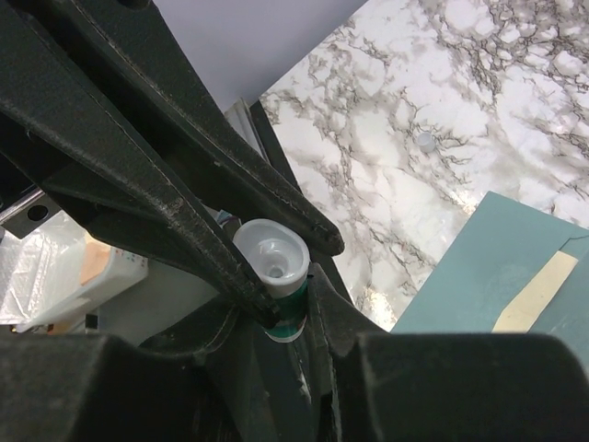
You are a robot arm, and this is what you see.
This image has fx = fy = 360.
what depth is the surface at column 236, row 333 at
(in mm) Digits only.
99

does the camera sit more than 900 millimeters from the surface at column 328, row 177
nope

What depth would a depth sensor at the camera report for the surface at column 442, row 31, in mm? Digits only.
546

